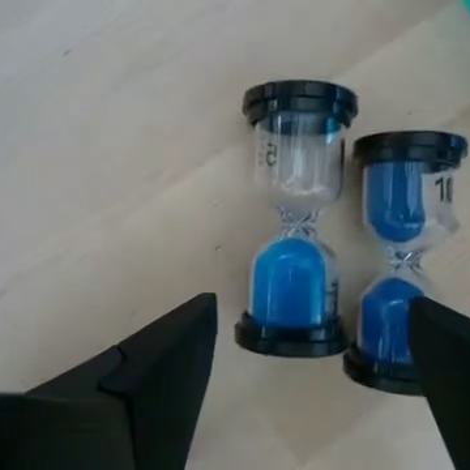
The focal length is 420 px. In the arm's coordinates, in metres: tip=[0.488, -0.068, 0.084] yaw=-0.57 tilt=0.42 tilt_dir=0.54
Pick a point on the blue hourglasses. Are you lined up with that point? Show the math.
Blue hourglasses: at (294, 227)
Going straight down, the gripper lands at: (272, 292)
Gap right in the image: about 0.012 m
Gap up in the image: about 0.026 m
Image right, in the arm's axes = (cos(yaw), sin(yaw)) = (cos(-0.57), sin(-0.57)) = (0.842, -0.540)
Image up, in the arm's axes = (-sin(yaw), cos(yaw)) = (0.540, 0.842)
Move = gap right * image right + gap up * image up = 0.012 * (0.842, -0.540) + 0.026 * (0.540, 0.842) = (0.024, 0.015) m
Target = tip + move = (0.488, -0.068) + (0.024, 0.015) = (0.512, -0.053) m
Length of the move = sqrt(0.024^2 + 0.015^2) = 0.028 m
Lined up (within 0.02 m)? 0.028 >= 0.02, so no
